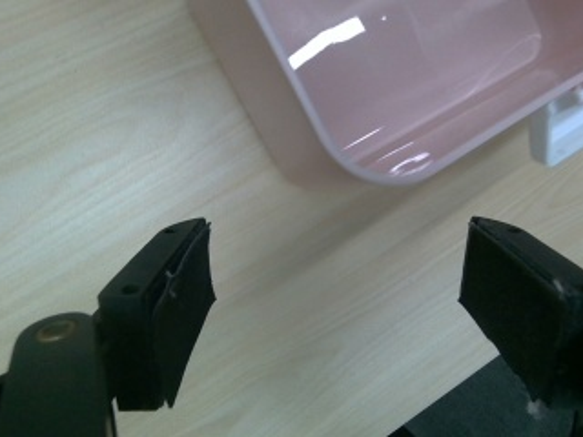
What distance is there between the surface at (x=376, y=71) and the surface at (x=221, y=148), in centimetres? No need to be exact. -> 11 cm
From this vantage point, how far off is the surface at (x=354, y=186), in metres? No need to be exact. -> 0.25 m
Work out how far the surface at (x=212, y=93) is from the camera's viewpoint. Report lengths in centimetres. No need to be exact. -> 23 cm
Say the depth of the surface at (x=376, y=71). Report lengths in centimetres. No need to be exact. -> 25 cm
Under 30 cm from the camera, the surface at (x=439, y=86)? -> yes
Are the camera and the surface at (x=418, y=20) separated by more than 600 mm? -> no
